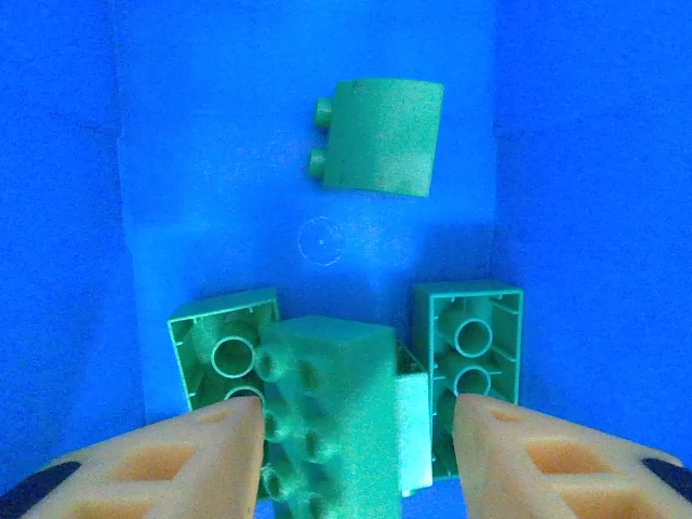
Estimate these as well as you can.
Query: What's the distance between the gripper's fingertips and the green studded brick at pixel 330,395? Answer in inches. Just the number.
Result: 0.3
